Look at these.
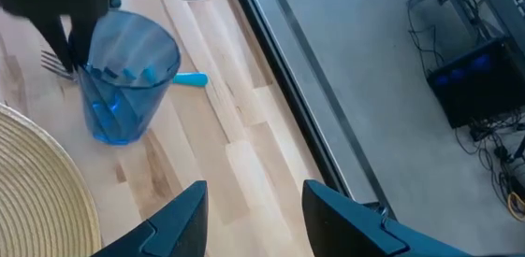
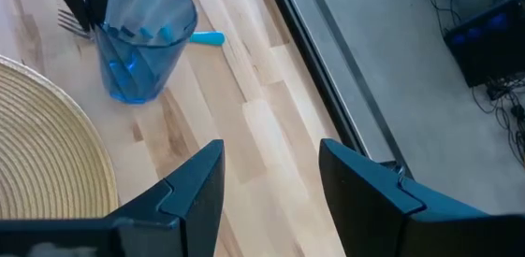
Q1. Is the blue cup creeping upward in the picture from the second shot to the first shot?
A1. no

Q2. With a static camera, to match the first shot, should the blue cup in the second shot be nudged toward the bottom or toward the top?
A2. toward the bottom

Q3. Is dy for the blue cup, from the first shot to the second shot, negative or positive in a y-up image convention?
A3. positive

